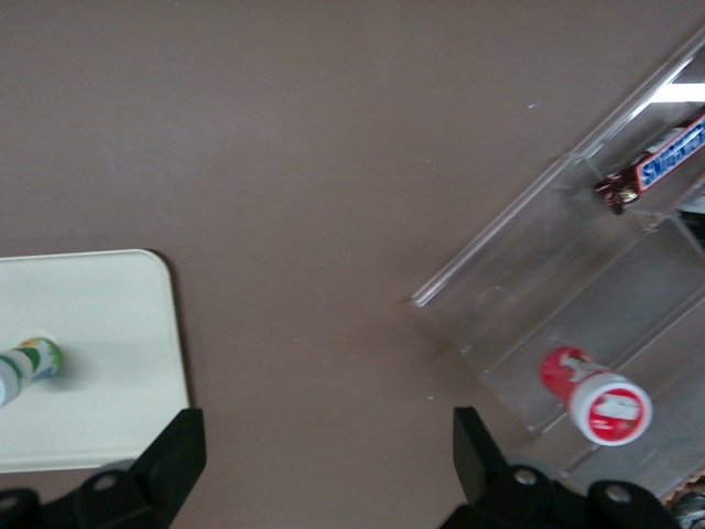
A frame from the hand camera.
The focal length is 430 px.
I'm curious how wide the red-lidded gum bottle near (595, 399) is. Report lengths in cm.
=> Approximately 5.3 cm
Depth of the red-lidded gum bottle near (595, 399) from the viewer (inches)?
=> Approximately 12.7 in
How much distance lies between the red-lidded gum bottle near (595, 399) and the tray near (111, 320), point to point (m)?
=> Approximately 0.503 m
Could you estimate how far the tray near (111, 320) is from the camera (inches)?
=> Approximately 19.5 in
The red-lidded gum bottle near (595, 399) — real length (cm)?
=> Approximately 10.7 cm
